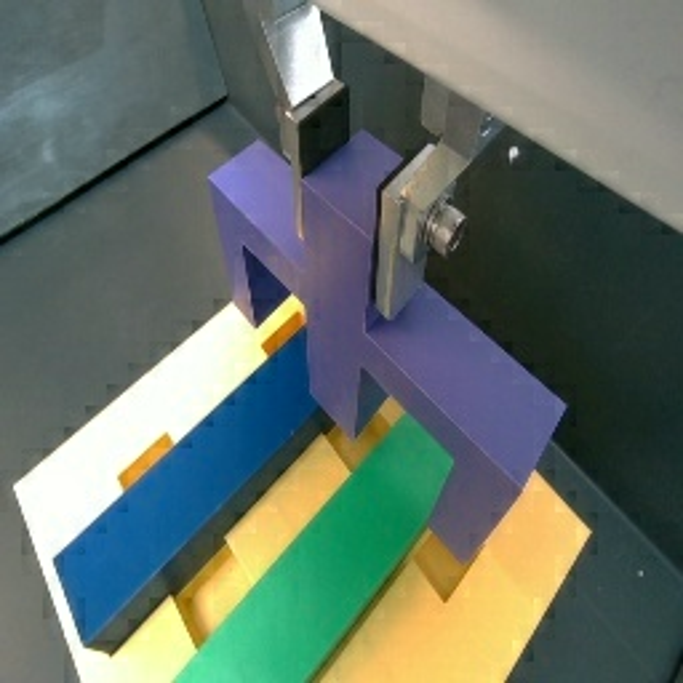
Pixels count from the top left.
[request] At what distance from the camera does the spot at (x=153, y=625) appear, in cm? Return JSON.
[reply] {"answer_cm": 20.5}
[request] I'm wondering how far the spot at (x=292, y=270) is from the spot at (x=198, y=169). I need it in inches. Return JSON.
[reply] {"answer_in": 12.1}
